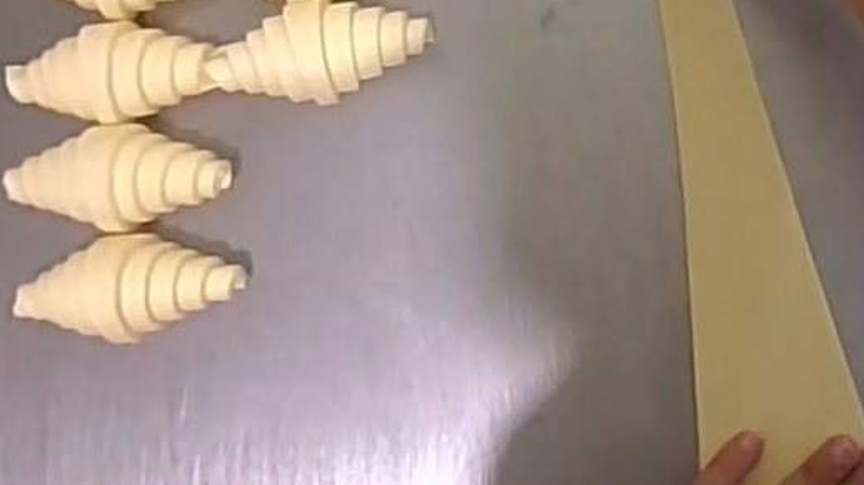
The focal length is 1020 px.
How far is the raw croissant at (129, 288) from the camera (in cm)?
47.2
